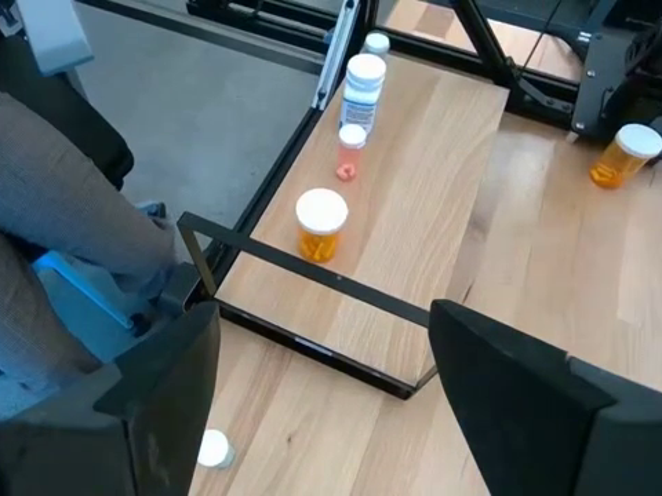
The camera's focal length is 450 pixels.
(1) Which lies nearer to the arm's fingertips, the orange medicine bottle @ (323, 211) or the white bottle @ (366, 68)?
Solution: orange medicine bottle
